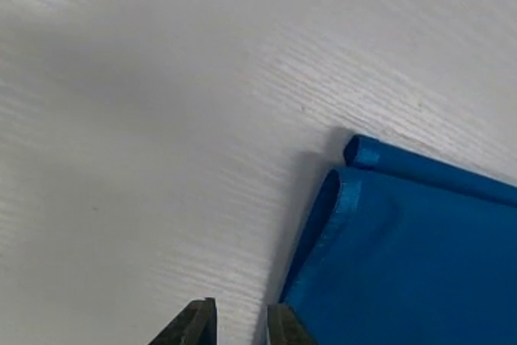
does the cloth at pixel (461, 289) fall within 0.27 meters of gripper tips
Yes or no? yes
